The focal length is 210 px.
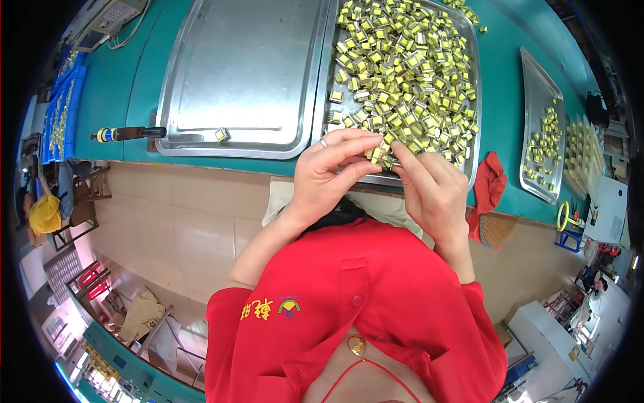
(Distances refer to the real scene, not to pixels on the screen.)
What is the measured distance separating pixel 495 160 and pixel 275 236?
0.426 metres

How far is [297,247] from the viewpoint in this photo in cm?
24.5

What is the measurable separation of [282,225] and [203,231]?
1.105 meters

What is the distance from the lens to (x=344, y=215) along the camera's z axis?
1.249 feet

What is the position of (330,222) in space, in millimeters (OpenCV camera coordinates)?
(3, 31, 356)

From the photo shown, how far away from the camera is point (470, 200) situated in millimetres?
336

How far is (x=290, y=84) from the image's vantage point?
0.275 m

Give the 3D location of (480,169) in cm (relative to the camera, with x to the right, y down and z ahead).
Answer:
(29.4, -6.8, 31.3)

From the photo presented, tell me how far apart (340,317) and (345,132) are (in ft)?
0.627

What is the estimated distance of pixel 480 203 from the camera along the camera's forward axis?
329mm

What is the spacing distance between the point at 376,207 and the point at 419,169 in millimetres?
268

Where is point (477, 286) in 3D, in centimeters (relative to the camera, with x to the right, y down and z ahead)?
(26.3, 14.4, 27.2)

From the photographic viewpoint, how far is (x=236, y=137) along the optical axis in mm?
299

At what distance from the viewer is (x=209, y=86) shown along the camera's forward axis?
0.264 meters

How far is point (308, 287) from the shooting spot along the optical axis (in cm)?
19.7

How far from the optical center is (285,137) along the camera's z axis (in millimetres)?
296

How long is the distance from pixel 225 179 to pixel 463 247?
3.508 ft
